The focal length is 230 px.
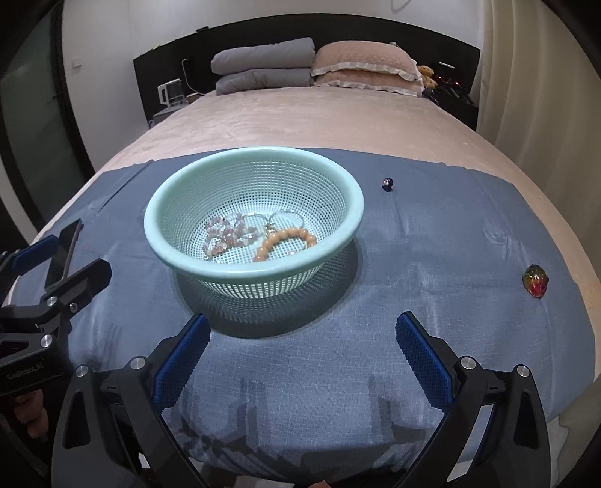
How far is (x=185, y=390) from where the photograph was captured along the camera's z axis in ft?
0.51

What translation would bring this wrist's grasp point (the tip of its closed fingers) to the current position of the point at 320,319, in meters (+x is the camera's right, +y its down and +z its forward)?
(0.016, 0.024, 0.066)

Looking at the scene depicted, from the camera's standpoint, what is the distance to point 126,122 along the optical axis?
54.24 inches

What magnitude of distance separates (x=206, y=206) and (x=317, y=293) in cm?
17.0

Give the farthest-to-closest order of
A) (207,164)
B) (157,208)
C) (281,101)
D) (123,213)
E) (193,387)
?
(281,101), (123,213), (207,164), (157,208), (193,387)

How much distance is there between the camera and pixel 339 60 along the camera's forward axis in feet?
3.26

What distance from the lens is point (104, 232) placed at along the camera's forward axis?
0.957ft

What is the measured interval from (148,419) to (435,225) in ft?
1.08

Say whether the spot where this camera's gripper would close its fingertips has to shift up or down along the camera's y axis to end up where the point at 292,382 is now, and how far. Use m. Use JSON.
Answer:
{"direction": "down", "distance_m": 0.068}

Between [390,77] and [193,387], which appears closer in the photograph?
[193,387]

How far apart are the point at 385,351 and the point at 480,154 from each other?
646 mm

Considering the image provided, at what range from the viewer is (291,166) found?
10.73 inches

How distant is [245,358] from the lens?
0.17 metres

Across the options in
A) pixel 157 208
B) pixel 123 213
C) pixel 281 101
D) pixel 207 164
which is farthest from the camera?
pixel 281 101

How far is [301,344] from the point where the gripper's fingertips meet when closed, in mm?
68

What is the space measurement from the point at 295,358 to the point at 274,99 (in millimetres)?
986

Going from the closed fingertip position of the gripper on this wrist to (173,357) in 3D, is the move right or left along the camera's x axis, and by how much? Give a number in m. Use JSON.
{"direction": "left", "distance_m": 0.047}

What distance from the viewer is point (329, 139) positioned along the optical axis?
0.46 metres

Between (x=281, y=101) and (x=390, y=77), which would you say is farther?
(x=390, y=77)

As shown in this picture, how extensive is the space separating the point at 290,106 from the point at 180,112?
0.66 meters

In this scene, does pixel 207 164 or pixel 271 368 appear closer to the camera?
pixel 271 368

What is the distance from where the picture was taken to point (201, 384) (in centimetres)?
15.9

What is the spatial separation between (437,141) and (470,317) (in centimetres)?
51.8

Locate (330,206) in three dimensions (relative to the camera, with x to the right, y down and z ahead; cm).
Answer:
(3.4, -4.8, 24.9)

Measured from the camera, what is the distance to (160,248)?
0.481ft

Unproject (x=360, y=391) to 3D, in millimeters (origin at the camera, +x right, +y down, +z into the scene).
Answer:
(47, 111, 152)

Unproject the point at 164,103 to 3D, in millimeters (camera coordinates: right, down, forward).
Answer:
(-1030, -1112, 1260)
